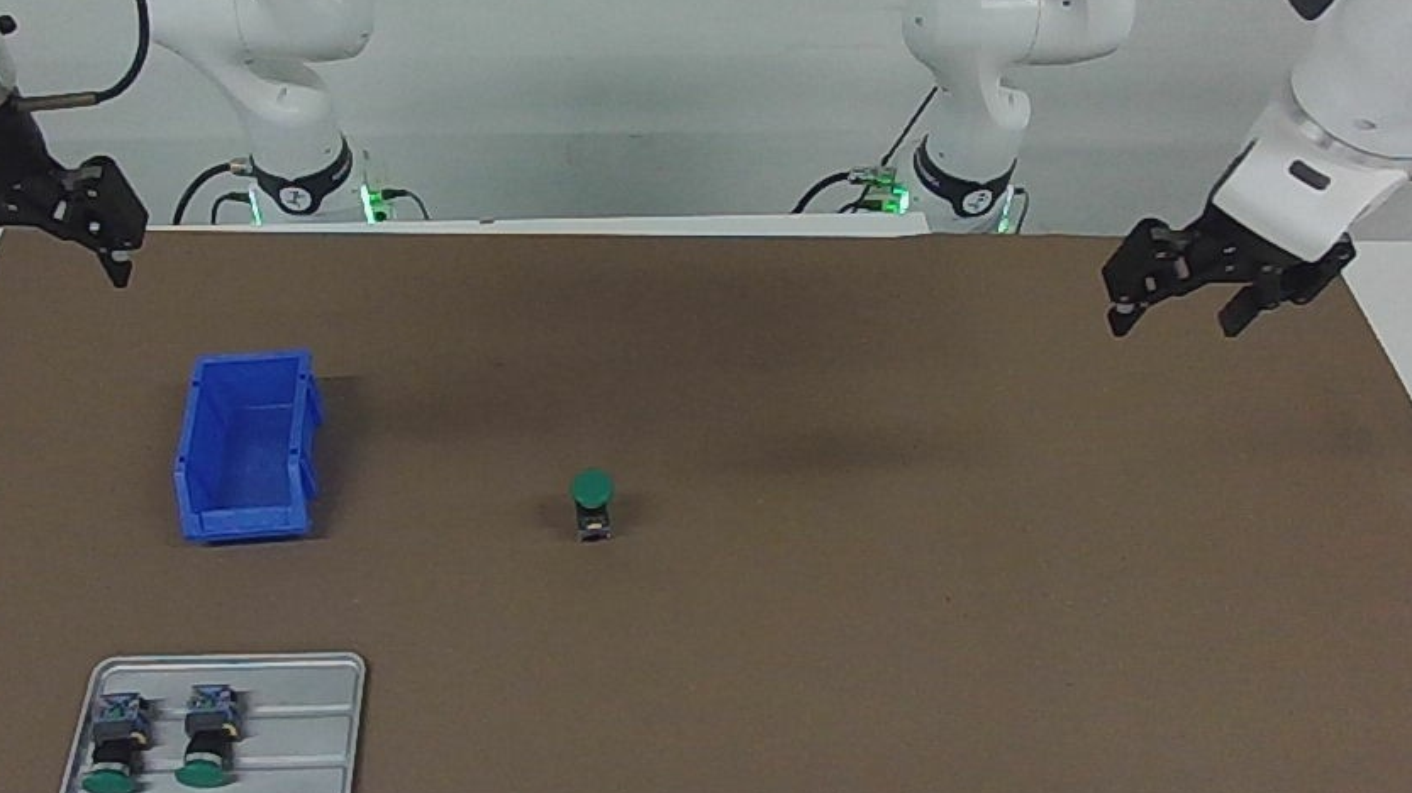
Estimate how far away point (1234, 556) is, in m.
1.004
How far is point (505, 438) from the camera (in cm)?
107.3
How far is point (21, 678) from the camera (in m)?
0.913
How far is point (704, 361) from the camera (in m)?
1.136
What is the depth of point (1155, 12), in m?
1.731
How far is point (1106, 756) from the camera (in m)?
0.884
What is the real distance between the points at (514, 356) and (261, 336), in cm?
27.9
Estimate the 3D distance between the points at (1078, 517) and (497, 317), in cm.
64.3
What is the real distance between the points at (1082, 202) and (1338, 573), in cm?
122.9
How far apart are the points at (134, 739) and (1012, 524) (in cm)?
81.8
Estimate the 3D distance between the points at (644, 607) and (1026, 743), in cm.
35.0
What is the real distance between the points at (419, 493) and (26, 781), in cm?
40.7
